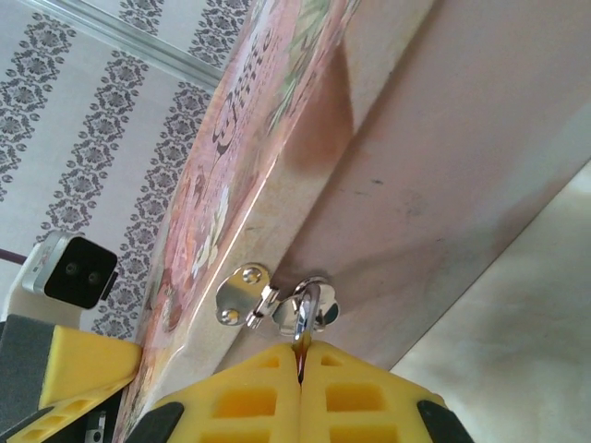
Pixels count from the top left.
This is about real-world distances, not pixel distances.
<question>The point at x=303, y=191 is how far from the point at x=387, y=144? Roughly is fine.</question>
<answer>1 inch</answer>
<question>The point at x=348, y=272 is how far from the point at x=536, y=319? Roughly is fine.</question>
<answer>2 inches</answer>
<question>The point at x=21, y=30 is how far from the padlock near x=309, y=303? Roughly is fine.</question>
<answer>33 inches</answer>
<question>The point at x=168, y=75 is how far from the point at x=229, y=389? Roughly is fine.</question>
<answer>32 inches</answer>
<question>Which is more close to camera, the padlock near x=309, y=303 or the point at x=229, y=389?</question>
<answer>the point at x=229, y=389</answer>
<question>i need the depth for the point at x=536, y=319
Roughly is fine.</question>
<answer>4 inches</answer>
<question>Answer this for the image: the point at x=387, y=144 closer to the camera than the point at x=348, y=272? Reply YES or NO.</question>
<answer>YES</answer>
<question>What depth would a depth sensor at the camera report for the point at x=21, y=30? Roughly is fine.</question>
<answer>25 inches</answer>
